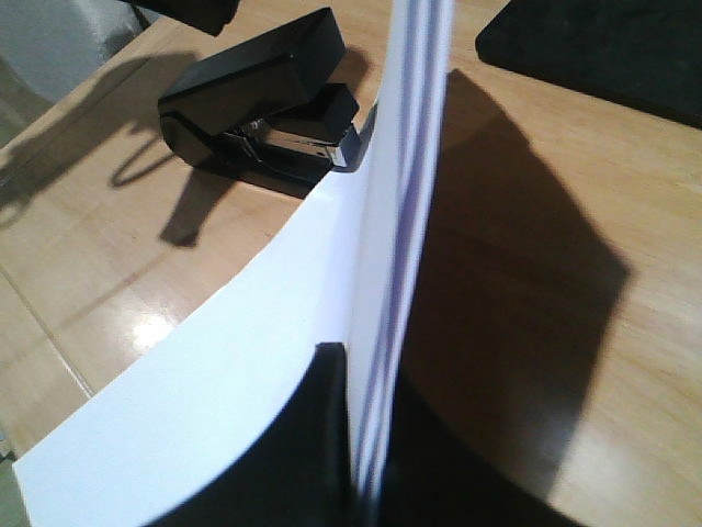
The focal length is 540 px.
[request] Point to the stapler.
[reply] (263, 99)
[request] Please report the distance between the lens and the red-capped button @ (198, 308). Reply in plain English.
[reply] I can't spot any red-capped button.
[request] How far does the sheets @ (385, 276) lie from the point of view of this shot? Reply in plain English.
[reply] It's 0.101 metres away.
